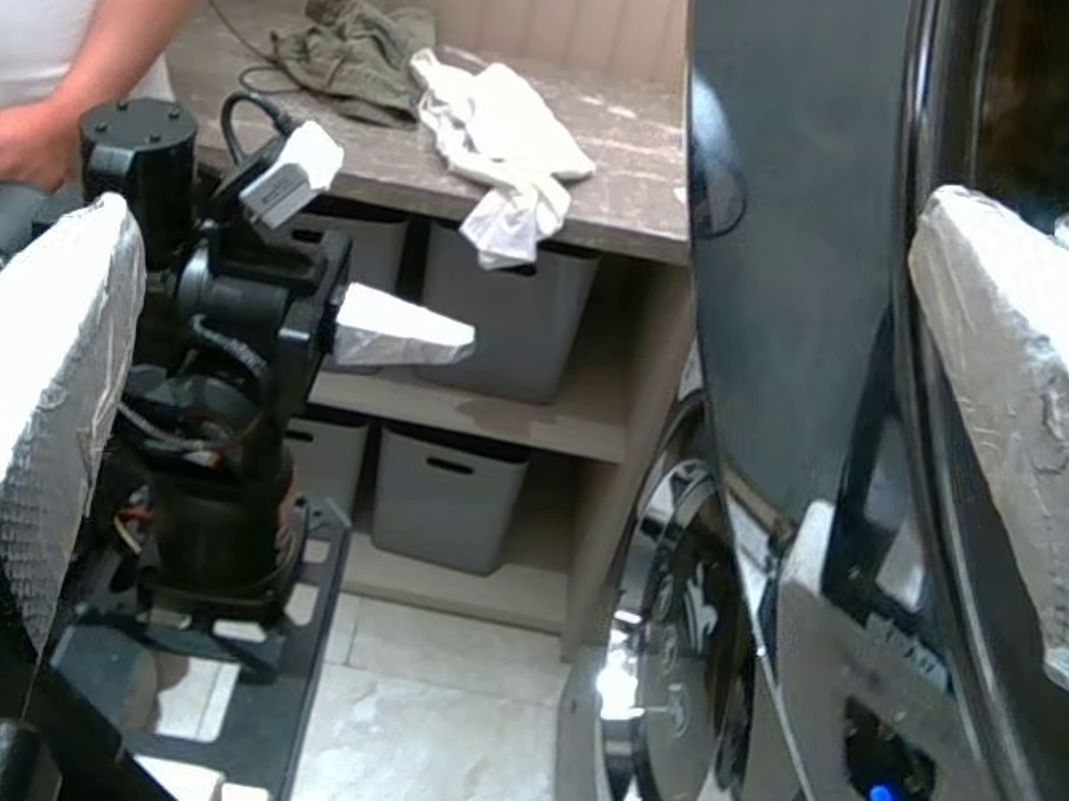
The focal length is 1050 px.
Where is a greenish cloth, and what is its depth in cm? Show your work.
Location: (345, 58)
Endpoints: (334, 105), (368, 2)
Span in pixels = √((368 − 334)² + (105 − 2)²) = 108 px
Physical span ≈ 15.5 cm
Distance from the camera = focal length × physical span ÷ span in pixels = 1050 × 15.5 ÷ 108 = 150.7 cm
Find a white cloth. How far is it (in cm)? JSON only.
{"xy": [500, 138], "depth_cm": 135.2}
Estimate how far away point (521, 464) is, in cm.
162.5
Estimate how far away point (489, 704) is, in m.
1.64
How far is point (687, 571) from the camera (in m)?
1.15
